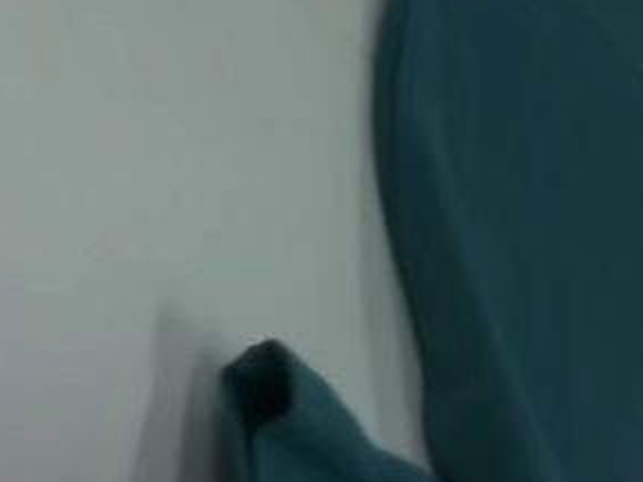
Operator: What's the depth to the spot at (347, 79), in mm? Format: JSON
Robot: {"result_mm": 349}
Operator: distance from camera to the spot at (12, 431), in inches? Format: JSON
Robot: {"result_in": 8.1}
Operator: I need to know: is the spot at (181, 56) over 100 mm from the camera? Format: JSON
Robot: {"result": true}
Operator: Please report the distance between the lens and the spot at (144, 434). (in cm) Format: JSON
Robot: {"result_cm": 22.8}
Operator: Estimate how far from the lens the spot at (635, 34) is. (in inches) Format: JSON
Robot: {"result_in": 22.1}
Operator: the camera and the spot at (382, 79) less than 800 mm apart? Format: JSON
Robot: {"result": true}
